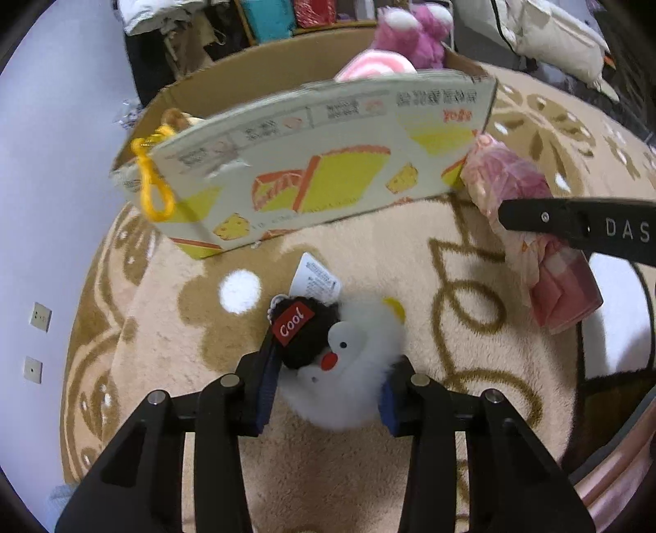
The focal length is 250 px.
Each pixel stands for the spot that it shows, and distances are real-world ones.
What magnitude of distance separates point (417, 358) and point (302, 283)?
82 mm

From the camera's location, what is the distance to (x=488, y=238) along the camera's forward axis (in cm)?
16.6

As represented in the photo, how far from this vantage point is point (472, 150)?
0.146 metres

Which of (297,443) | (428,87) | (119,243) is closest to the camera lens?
(428,87)

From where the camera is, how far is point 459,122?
123mm

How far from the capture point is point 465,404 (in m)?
0.067

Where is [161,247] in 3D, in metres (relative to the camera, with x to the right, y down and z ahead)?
(-0.160, -0.019, 0.210)

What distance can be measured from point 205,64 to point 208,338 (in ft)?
3.812

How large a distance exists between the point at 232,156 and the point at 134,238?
0.217 metres

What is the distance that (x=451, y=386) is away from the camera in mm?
125

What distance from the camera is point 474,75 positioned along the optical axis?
11.0 cm

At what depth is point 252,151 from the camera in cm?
11.9

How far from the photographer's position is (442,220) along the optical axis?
0.181 m

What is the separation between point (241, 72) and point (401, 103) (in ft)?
0.553

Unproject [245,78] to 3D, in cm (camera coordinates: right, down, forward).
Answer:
(-7.6, -18.1, 18.4)

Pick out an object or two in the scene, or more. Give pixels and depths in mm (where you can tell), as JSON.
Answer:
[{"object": "white fluffy plush toy", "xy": [349, 369], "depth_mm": 88}, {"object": "lilac wall", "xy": [44, 163]}, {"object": "open box", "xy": [311, 180], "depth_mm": 149}]

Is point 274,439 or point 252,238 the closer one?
point 274,439

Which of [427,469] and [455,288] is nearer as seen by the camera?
[427,469]
